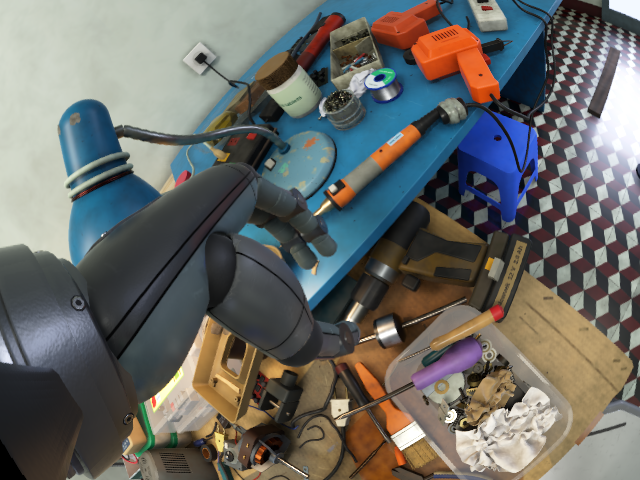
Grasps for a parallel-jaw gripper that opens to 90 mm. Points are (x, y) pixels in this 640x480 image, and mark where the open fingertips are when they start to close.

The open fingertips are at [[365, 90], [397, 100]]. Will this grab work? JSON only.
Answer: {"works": true}

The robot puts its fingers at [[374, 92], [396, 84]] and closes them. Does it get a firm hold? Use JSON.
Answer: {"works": false, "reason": "too_narrow"}

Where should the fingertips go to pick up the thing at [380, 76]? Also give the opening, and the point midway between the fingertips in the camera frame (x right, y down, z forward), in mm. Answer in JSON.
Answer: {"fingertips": [[365, 99], [406, 80]], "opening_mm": 76, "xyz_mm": [105, -239, 382]}

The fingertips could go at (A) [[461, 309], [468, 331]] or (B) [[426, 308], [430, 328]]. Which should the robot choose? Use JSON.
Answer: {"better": "B", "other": "finger_hits_object"}

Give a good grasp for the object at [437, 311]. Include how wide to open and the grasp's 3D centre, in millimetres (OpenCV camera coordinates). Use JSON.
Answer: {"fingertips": [[421, 309], [427, 330]], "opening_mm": 30, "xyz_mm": [135, 103, 325]}

